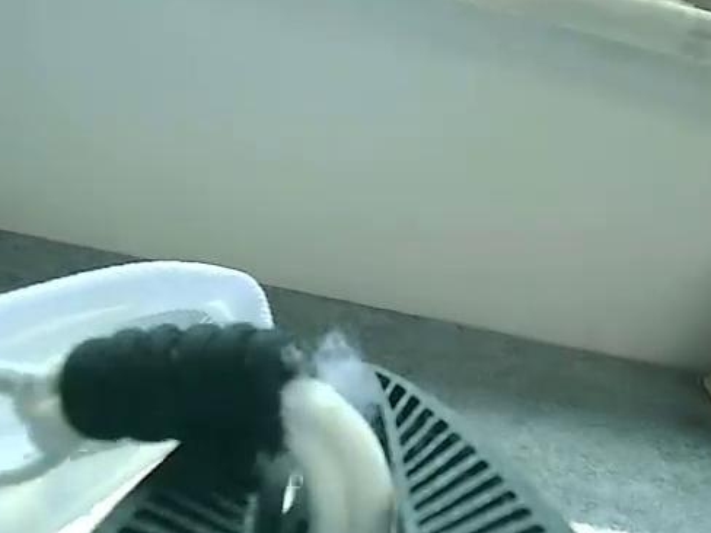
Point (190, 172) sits 47.4cm from the camera.
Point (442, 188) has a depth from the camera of 46.5cm.
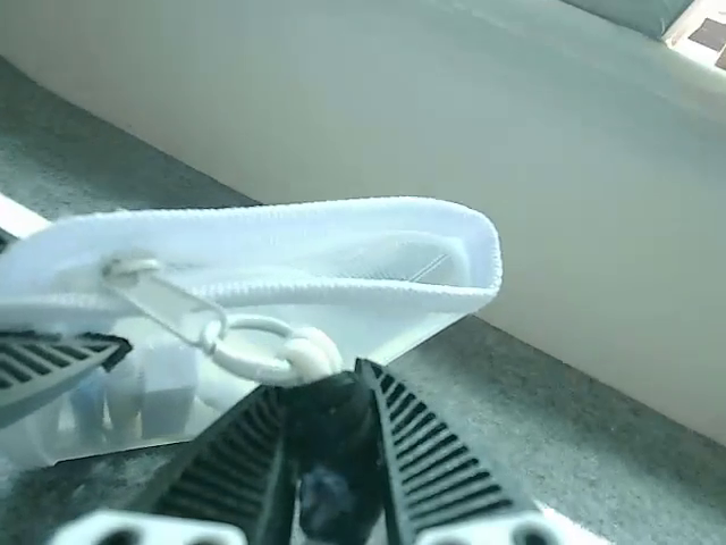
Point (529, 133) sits 41.4cm from the camera.
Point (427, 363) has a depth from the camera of 40.9cm.
